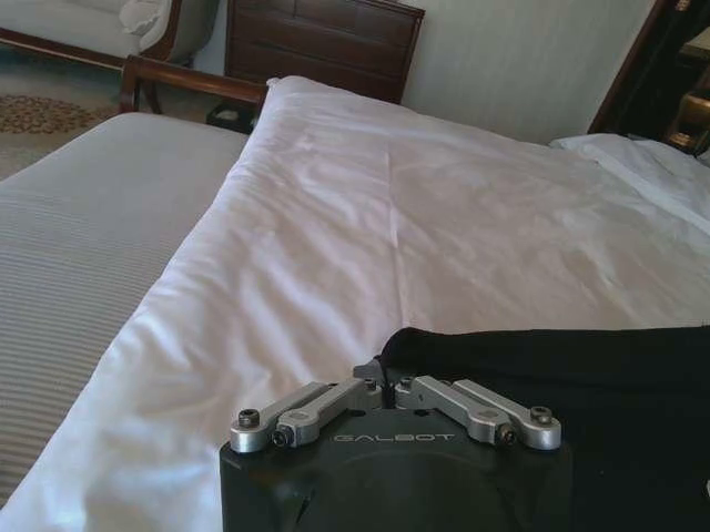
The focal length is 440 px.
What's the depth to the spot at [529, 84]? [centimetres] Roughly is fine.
roughly 323 centimetres
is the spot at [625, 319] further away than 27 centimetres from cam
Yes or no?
yes
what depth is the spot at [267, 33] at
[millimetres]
roughly 2633 millimetres
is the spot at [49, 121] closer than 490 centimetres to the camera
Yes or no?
yes
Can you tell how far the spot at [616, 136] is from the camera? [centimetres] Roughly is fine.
roughly 159 centimetres
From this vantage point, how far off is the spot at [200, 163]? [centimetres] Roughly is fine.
roughly 117 centimetres
